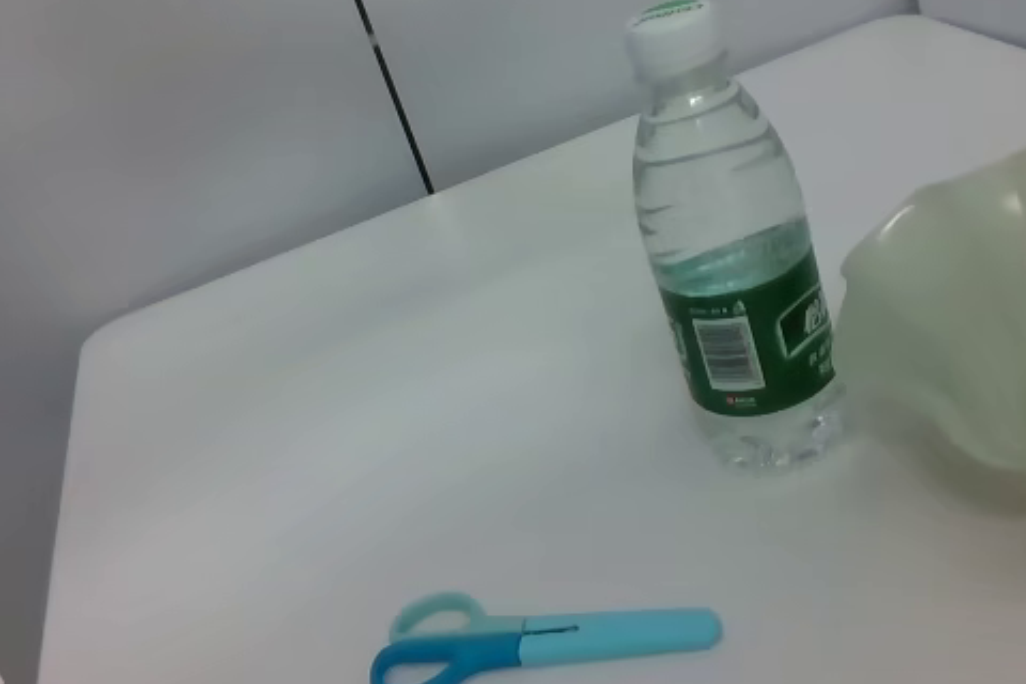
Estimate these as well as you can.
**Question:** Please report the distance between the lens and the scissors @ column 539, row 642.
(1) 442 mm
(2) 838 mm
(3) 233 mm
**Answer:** (1)

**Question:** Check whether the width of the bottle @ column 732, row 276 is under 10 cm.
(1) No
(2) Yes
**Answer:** (2)

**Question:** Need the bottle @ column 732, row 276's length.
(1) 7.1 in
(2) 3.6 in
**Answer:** (1)

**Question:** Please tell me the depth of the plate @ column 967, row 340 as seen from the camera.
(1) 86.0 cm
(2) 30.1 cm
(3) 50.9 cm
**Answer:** (3)

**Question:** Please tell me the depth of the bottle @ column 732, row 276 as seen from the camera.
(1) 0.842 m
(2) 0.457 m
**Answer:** (2)

